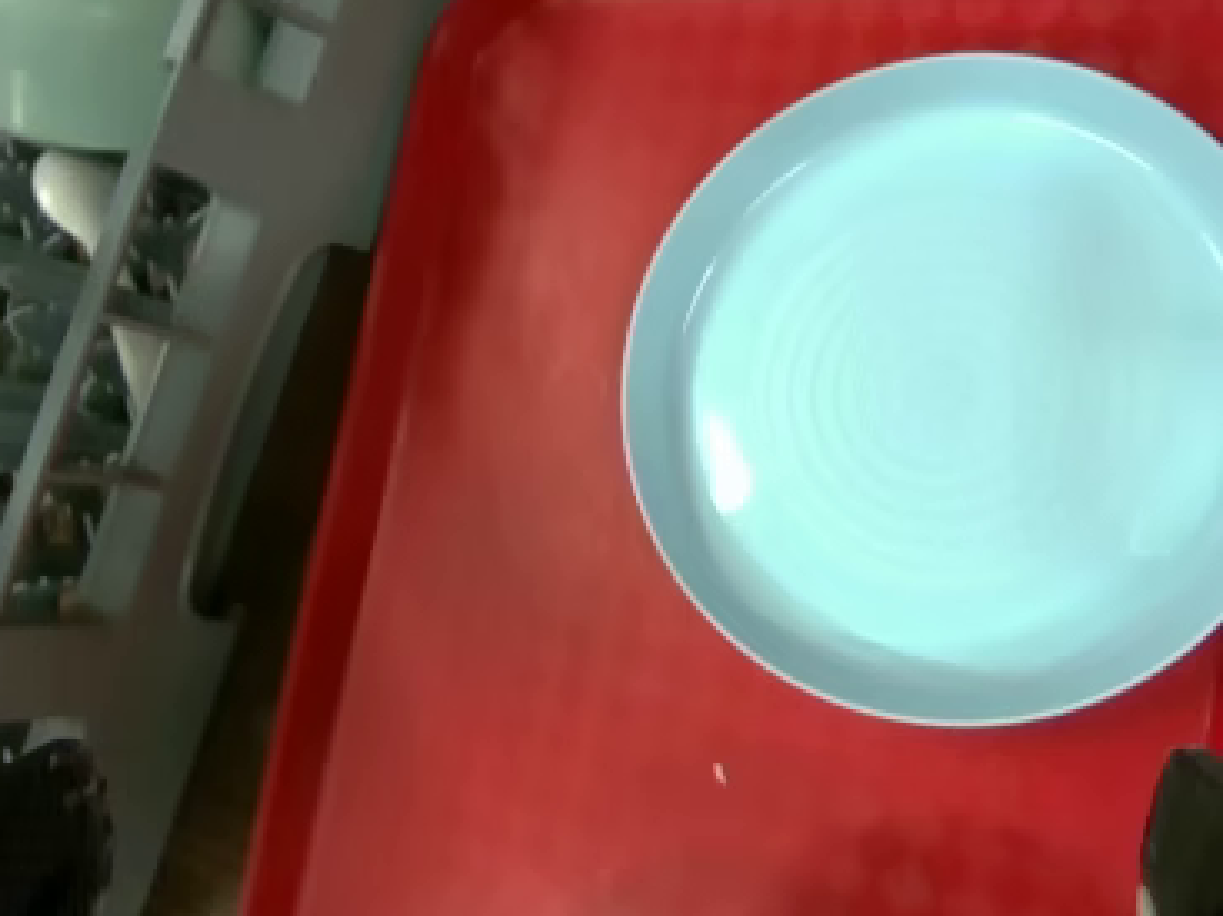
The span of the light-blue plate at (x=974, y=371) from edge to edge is 7.3 in.
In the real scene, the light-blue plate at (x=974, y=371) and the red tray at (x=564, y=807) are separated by 7.3 in, point to point.
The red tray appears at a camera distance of 13.6 in.
